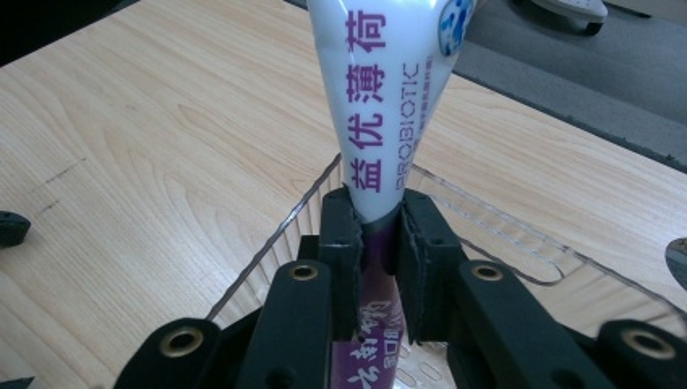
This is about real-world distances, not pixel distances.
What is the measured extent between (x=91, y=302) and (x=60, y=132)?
0.150 m

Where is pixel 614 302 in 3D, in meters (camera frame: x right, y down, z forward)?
(0.080, 0.031, 0.103)

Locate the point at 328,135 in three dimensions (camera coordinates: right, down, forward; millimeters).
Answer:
(-11, -48, 280)

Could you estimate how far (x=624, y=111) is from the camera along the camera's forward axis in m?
1.196

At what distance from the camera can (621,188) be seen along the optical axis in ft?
0.865

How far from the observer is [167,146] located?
10.46 inches

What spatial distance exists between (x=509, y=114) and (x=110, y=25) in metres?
0.394

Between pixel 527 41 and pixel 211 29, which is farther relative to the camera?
pixel 527 41

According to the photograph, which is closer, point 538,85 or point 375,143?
point 375,143

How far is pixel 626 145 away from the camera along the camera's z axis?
111.4 cm

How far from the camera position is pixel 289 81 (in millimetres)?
314

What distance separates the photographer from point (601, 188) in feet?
0.863

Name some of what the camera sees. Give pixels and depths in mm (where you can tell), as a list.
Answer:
- white toothpaste tube (381, 104): 71 mm
- clear box (486, 235)

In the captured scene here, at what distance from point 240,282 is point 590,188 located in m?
0.271

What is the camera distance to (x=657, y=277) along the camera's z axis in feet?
0.737

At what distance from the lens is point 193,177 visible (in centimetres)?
25.1

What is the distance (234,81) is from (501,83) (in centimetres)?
119.3

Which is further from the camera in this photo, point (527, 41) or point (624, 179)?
point (527, 41)
